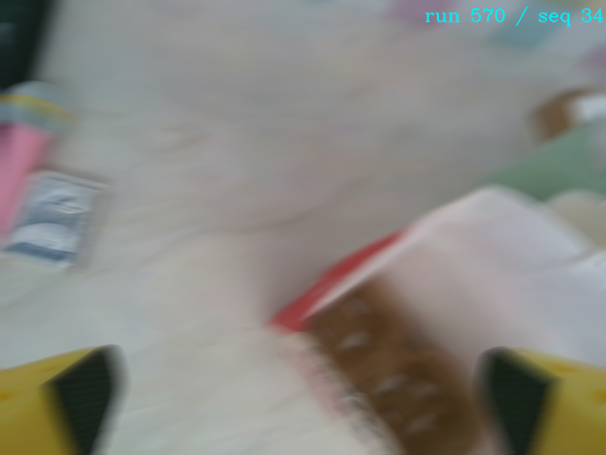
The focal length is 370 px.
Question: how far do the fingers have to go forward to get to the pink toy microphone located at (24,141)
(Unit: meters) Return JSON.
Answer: {"answer_m": 0.290}

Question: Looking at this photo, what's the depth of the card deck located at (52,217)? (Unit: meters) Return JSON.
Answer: {"answer_m": 0.361}

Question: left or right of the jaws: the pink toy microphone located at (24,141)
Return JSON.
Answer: {"answer": "left"}

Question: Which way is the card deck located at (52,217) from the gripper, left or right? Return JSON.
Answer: {"answer": "left"}

